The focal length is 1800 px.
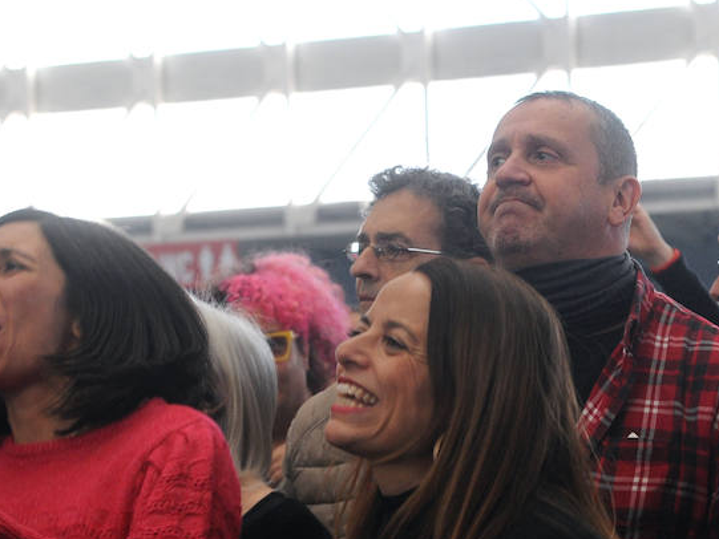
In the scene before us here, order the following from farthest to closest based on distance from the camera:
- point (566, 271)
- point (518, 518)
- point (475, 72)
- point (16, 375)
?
1. point (475, 72)
2. point (566, 271)
3. point (16, 375)
4. point (518, 518)

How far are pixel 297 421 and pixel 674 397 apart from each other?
784 mm

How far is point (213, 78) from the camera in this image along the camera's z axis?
19862 millimetres

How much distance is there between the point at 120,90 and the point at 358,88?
2930mm

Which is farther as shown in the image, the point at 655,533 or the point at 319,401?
the point at 319,401

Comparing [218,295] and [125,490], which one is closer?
[125,490]

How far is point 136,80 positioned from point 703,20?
6.42 m

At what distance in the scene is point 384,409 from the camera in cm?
225

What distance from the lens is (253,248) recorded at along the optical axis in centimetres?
1961

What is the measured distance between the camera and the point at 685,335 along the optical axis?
2794mm

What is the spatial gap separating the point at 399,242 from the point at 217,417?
493 mm

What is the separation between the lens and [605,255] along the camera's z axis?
2.97 meters

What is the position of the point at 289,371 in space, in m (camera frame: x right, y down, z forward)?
(-0.14, 0.21, 3.70)

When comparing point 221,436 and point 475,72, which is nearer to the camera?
point 221,436

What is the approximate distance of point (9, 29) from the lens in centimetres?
2121

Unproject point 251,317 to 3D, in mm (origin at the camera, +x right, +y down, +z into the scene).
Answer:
(-213, 97, 3591)

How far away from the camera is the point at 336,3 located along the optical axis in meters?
19.3

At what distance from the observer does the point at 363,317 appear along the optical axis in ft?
8.46

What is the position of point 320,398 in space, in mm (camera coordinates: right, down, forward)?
(-66, 223, 3092)

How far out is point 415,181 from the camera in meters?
3.34

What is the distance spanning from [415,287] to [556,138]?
2.48ft

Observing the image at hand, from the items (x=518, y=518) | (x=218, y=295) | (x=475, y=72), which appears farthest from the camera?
(x=475, y=72)

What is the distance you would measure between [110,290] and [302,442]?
2.54ft
